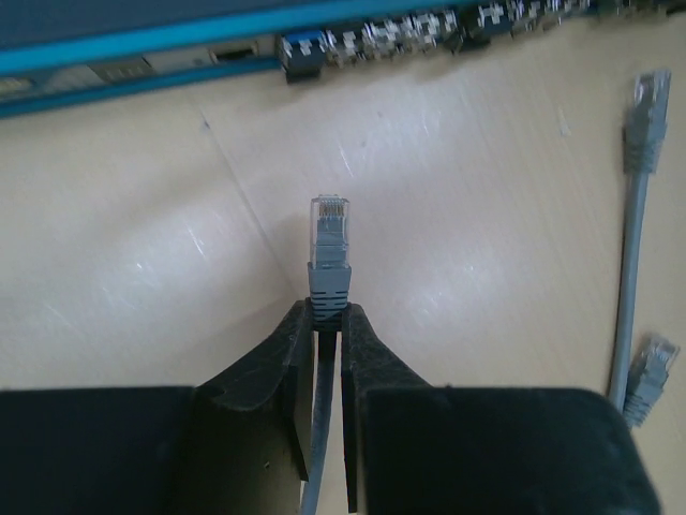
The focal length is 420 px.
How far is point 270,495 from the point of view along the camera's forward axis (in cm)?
6.5

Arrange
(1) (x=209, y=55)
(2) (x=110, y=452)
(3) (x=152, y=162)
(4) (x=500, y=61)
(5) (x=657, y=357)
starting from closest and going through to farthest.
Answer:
(2) (x=110, y=452)
(1) (x=209, y=55)
(3) (x=152, y=162)
(4) (x=500, y=61)
(5) (x=657, y=357)

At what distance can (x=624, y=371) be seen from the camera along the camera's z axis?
198mm

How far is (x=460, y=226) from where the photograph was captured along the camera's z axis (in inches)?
7.10

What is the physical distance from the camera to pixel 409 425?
32 millimetres

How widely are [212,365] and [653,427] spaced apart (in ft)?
0.714

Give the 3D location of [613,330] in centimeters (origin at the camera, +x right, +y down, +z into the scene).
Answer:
(12.9, 3.2, 20.0)

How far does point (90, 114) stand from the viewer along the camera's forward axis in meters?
0.150

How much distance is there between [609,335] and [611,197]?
0.214 ft

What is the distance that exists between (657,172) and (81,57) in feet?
0.768

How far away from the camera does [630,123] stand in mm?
185

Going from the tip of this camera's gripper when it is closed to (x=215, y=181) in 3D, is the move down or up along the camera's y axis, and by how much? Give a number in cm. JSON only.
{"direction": "up", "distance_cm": 4.7}

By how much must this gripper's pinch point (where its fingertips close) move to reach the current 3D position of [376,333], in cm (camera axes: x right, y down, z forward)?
(1.9, 1.3, 2.9)

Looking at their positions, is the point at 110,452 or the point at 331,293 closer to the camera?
the point at 110,452

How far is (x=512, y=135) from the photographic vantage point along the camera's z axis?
181 mm

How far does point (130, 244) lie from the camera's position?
6.16 inches

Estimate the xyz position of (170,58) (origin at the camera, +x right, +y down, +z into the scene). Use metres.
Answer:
(-0.053, -0.062, 0.125)

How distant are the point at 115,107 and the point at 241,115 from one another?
0.045 m

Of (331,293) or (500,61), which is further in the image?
(500,61)

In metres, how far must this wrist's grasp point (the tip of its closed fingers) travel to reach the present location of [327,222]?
0.031

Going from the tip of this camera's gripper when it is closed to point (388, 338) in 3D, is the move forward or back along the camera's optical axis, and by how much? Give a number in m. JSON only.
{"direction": "forward", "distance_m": 0.030}

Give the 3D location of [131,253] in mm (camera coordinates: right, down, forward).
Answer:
(-81, -4, 157)

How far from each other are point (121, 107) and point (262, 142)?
0.168 feet

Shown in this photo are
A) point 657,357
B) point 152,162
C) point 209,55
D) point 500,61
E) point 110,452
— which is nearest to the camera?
point 110,452

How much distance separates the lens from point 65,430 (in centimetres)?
3.2

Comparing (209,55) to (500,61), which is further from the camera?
(500,61)

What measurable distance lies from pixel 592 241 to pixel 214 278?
0.169 metres
